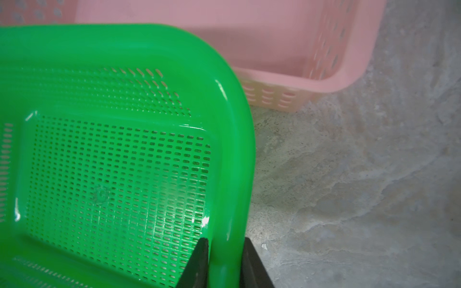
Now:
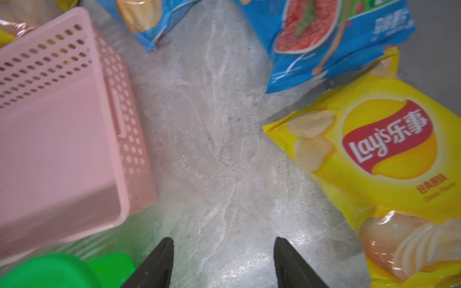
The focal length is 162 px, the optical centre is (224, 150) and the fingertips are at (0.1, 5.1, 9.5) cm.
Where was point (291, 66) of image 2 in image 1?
out of view
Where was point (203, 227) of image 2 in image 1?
[339, 183]
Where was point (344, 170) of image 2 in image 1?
out of view
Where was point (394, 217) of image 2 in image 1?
out of view
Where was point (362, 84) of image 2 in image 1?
out of view
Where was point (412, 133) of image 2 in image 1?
out of view
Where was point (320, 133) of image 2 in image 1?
out of view
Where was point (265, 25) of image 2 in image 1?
out of view
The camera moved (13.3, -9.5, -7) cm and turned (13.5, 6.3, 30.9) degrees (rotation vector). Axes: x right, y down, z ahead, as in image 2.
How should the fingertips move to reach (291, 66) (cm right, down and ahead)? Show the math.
Match in image 1: out of view, so can't triangulate
Estimated depth ≈ 16.3 cm
Right of the camera ≈ 6.8 cm
Down from the camera ≈ -7.9 cm
From the fingertips = (right, down, depth) - fingertips = (6.8, -7.9, 16.3) - (0.1, 5.1, 9.5) = (6.7, -13.0, 6.8) cm
Between the fingers? no
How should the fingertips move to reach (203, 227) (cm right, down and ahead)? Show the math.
Match in image 1: (339, 183)
Lens distortion: small
Without the rotation = (339, 183) rotated by (-13.5, -6.3, -30.9) degrees = (328, 161)
Shift in x = 328 - 203 = 125 px
Pixels from centre = 328 - 224 = 104 px
Depth = (focal length × move right - pixels from centre × move ahead) / shift = (162 × 13.3 - 104 × (-7)) / 125 = (2154.6 - (-728)) / 125 = 2882.6 / 125 = 23.1 cm
Right of the camera ≈ -3.0 cm
Down from the camera ≈ 10.2 cm
From the fingertips = (right, down, depth) - fingertips = (-3.0, 10.2, 23.1) - (0.1, 5.1, 9.5) = (-3.1, 5.1, 13.6) cm
Between the fingers? no
